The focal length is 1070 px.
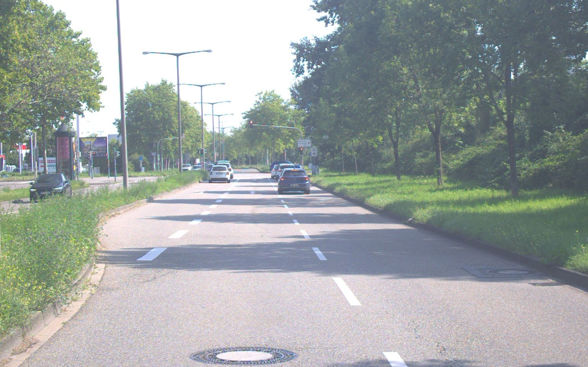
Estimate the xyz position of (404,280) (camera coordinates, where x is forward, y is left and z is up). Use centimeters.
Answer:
(1422, -147, -129)

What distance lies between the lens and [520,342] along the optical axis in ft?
30.6

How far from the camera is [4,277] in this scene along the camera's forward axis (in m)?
9.29

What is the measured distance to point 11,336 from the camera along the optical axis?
8.48 metres

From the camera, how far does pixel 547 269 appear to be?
614 inches

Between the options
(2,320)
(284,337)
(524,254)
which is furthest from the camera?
(524,254)

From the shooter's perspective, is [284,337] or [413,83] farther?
[413,83]

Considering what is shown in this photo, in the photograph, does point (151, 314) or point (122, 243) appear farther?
point (122, 243)

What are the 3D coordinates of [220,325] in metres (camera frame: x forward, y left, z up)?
(10.12, 0.70, -1.34)

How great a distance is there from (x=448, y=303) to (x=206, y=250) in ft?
26.6

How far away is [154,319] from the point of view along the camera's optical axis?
10672 mm

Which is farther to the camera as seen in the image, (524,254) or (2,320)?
(524,254)

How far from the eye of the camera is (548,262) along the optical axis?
15.2 metres

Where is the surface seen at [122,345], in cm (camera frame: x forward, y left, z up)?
(903, 145, -136)

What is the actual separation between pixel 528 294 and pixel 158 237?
38.5 feet

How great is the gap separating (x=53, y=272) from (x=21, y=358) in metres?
2.18

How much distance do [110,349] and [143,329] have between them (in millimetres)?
1030

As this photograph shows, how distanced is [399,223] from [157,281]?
15970 millimetres

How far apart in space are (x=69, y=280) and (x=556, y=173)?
31.0m

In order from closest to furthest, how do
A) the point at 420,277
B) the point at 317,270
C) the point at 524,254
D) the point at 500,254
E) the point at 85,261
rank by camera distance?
the point at 85,261
the point at 420,277
the point at 317,270
the point at 524,254
the point at 500,254

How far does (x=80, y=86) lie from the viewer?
63.4 m

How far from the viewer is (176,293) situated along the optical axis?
12786 mm

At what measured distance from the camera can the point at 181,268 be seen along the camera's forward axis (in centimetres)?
1615
